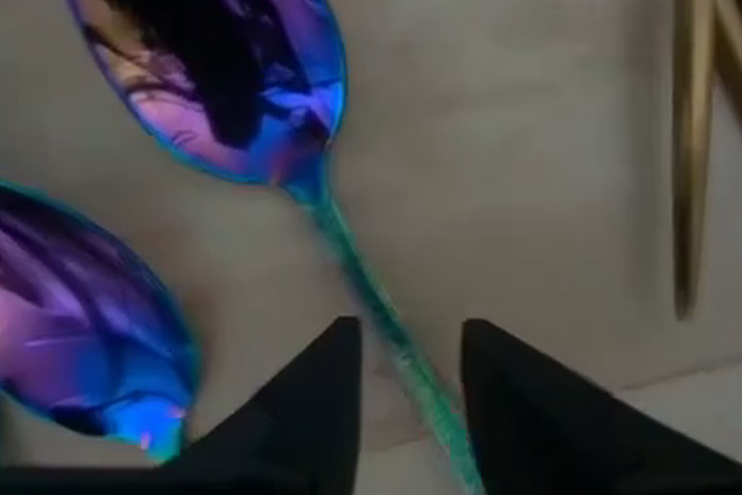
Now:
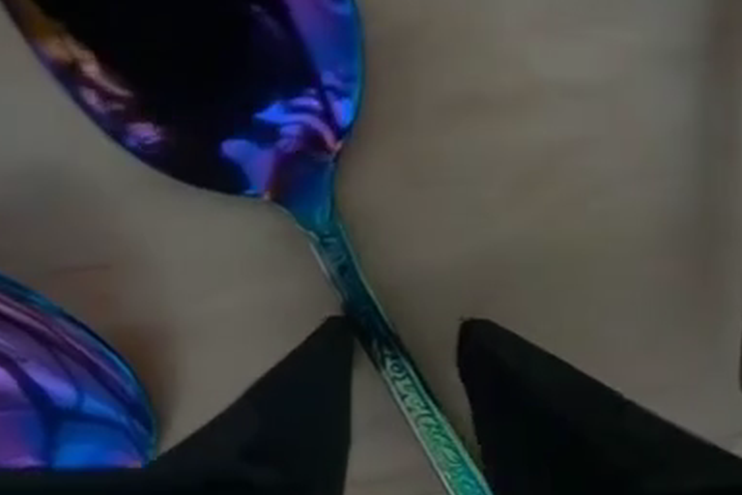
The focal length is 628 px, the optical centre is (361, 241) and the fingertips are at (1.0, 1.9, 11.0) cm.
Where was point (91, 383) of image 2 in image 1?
[159, 321]
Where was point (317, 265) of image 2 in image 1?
[320, 237]
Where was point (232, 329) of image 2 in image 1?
[259, 290]
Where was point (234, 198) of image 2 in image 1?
[248, 184]
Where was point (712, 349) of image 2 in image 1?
[644, 296]
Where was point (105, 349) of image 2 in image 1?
[165, 292]
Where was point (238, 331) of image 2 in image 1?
[263, 292]
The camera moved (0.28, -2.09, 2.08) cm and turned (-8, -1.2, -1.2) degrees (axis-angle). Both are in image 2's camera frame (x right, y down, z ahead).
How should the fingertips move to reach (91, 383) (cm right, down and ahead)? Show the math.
Same point in image 1: (159, 321)
Lens distortion: small
Without the rotation = (159, 321) rotated by (8, 1.2, 1.2) degrees = (174, 229)
Disparity in y = 229 - 383 = -154 px
Pixels from centre = 229 - 241 = -12 px
Depth = (focal length × move down - pixels from centre × move ahead) / disparity = (628 × (-2.09) - (-12) × 2.08) / (-154) = (-1312.52 - (-24.96)) / (-154) = -1287.56 / (-154) = 8.4 cm
Right of the camera = (x - centre x) × depth / focal length = (91 - 361) × 8.4 / 628 = -3.6 cm
Down from the camera = (y - centre y) × depth / focal length = (383 - 241) × 8.4 / 628 = 1.9 cm
Offset = (right, down, depth) - fingertips = (-3.6, 1.9, 8.4) - (1.0, 1.9, 11.0) = (-4.6, 0.0, -2.6) cm
Between the fingers? maybe
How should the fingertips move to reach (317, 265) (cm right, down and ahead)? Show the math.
Same point in image 1: (320, 237)
Lens distortion: small
Without the rotation = (320, 237) rotated by (8, 1.2, 1.2) degrees = (334, 148)
Disparity in y = 148 - 265 = -117 px
Pixels from centre = 148 - 241 = -93 px
Depth = (focal length × move down - pixels from centre × move ahead) / disparity = (628 × (-2.09) - (-93) × 2.08) / (-117) = (-1312.52 - (-193.44)) / (-117) = -1119.08 / (-117) = 9.6 cm
Right of the camera = (x - centre x) × depth / focal length = (317 - 361) × 9.6 / 628 = -0.7 cm
Down from the camera = (y - centre y) × depth / focal length = (265 - 241) × 9.6 / 628 = 0.4 cm
Offset = (right, down, depth) - fingertips = (-0.7, 0.4, 9.6) - (1.0, 1.9, 11.0) = (-1.7, -1.5, -1.4) cm
Between the fingers? no
